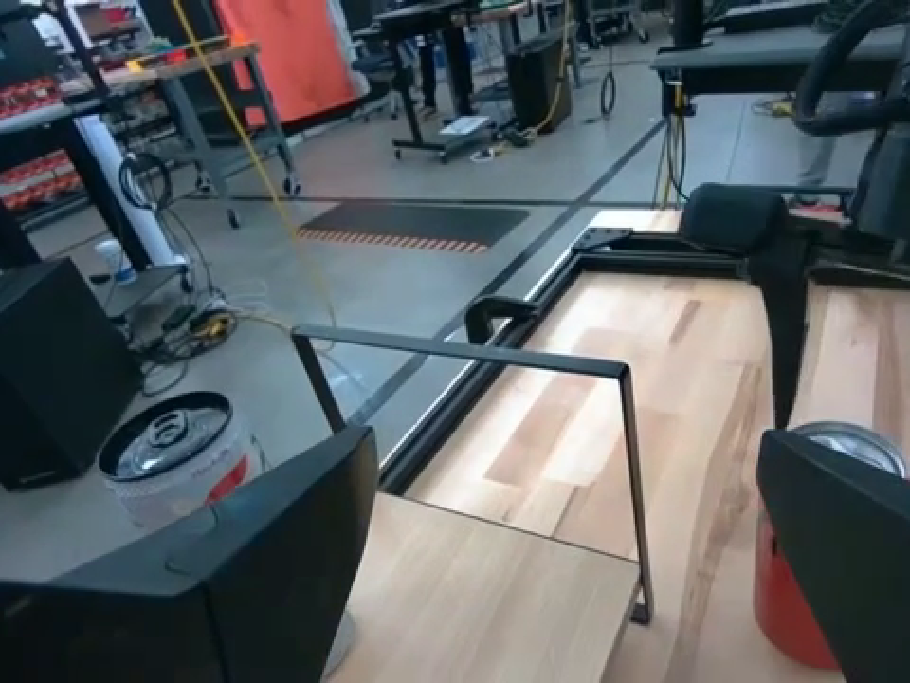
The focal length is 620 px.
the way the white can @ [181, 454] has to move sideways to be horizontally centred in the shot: right.
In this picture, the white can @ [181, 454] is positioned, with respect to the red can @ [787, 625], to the left.
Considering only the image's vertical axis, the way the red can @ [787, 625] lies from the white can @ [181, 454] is down.
